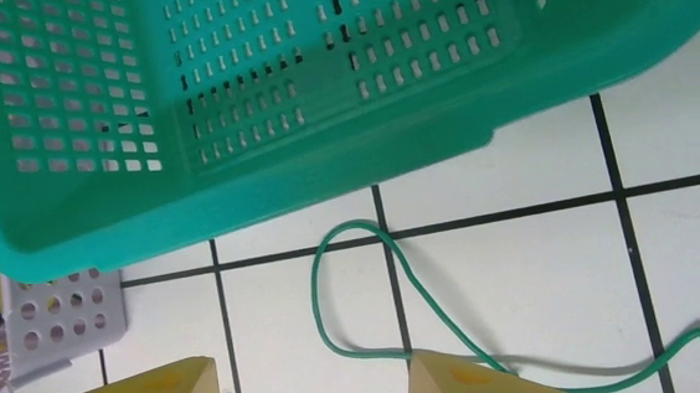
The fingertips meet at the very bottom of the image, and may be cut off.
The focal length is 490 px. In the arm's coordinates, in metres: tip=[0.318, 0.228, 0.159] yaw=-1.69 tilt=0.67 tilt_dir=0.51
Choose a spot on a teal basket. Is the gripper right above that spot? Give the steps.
Teal basket: pixel (278, 170)
Spot straight below the gripper: (448, 289)
Gap right in the picture: about -0.029 m
Gap up in the picture: about 0.047 m
Picture right, in the arm's axes = (cos(yaw), sin(yaw)) = (cos(-1.69), sin(-1.69)) = (-0.119, -0.993)
Picture up, in the arm's axes = (-sin(yaw), cos(yaw)) = (0.993, -0.119)
Move = gap right * picture right + gap up * picture up = -0.029 * (-0.119, -0.993) + 0.047 * (0.993, -0.119) = (0.050, 0.023) m
Goal = tip + move = (0.318, 0.228) + (0.050, 0.023) = (0.368, 0.251) m
Length of the move = sqrt(0.050^2 + 0.023^2) = 0.055 m
Lined up (within 0.02 m)? 0.055 >= 0.02, so no
